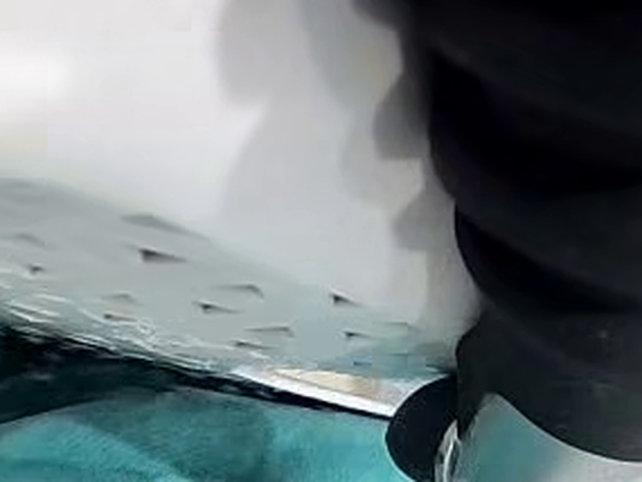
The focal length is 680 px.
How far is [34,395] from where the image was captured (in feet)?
0.550

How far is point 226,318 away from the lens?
0.332ft

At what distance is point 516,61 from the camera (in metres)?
0.056

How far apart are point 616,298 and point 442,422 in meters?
0.051

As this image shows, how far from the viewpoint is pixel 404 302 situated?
8.0cm

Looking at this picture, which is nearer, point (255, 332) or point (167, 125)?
point (167, 125)

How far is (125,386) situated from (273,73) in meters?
0.129

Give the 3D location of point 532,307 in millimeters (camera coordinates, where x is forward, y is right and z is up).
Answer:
(70, 22, -7)

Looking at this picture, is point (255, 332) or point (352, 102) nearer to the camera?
point (352, 102)

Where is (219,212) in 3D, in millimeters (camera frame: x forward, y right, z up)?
(66, -10, 3)

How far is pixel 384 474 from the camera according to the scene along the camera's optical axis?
154mm

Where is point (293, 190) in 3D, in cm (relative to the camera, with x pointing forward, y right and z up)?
(6.8, -0.3, 0.5)

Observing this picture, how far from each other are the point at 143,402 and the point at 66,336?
22mm

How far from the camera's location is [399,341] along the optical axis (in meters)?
0.093

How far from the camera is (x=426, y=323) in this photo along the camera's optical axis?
0.276 ft

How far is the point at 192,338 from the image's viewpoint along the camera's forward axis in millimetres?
120

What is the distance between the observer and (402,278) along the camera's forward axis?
0.078m

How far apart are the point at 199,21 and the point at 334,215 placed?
0.074 feet

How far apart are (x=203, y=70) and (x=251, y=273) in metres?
0.024

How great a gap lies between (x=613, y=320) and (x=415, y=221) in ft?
0.077
